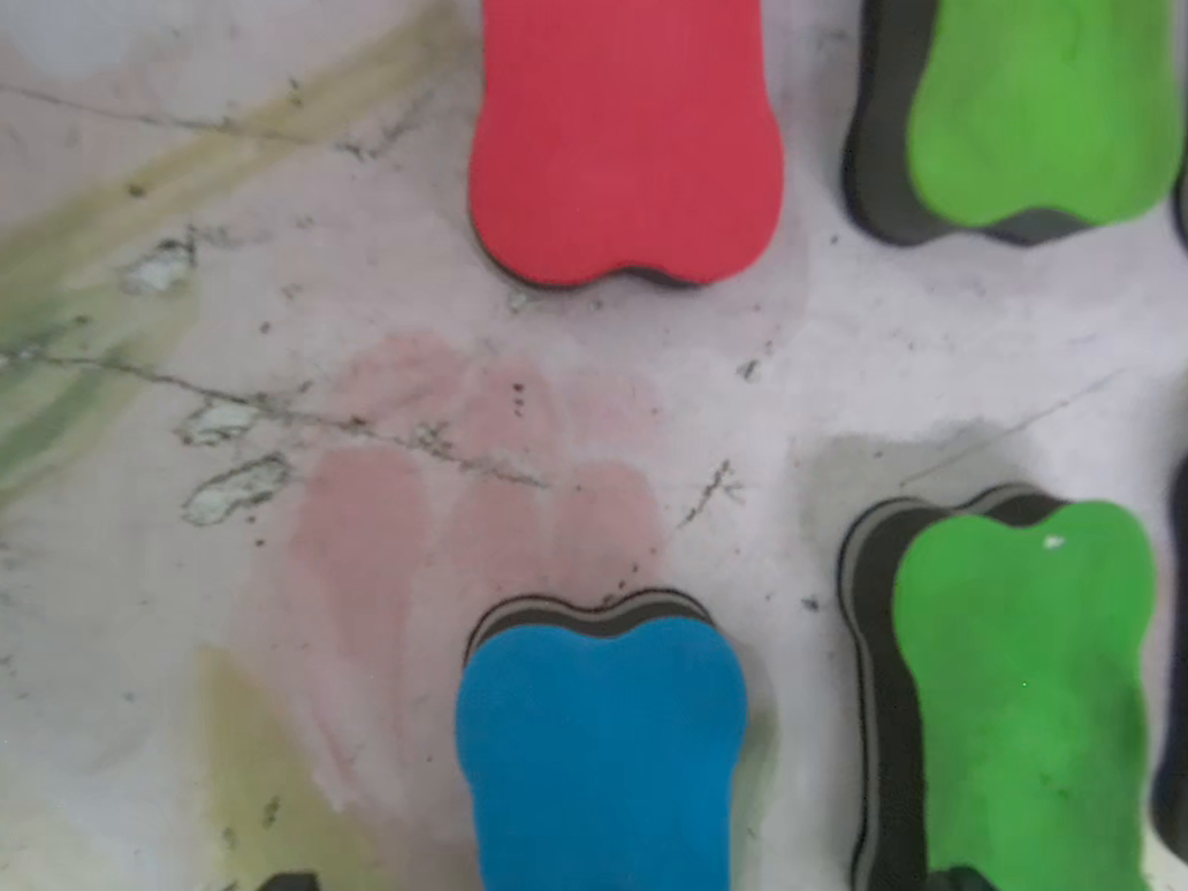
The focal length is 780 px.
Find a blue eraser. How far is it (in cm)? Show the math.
Position in the image: (601, 703)
Opposite edges: (484, 880), (729, 865)
Span in pixels = √((729 − 484)² + (880 − 865)²) = 245 px
Real span ≈ 3.3 cm
Depth = focal length × real span / span in pixels = 780 × 3.3 / 245 = 10.5 cm
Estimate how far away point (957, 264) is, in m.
0.119
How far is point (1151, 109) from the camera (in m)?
0.099
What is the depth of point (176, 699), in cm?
11.3
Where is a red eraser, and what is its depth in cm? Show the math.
Position in the image: (624, 170)
Opposite edges: (485, 45), (762, 45)
Span in pixels = 762 − 485 = 277 px
Real span ≈ 3.3 cm
Depth = focal length × real span / span in pixels = 780 × 3.3 / 277 = 9.3 cm
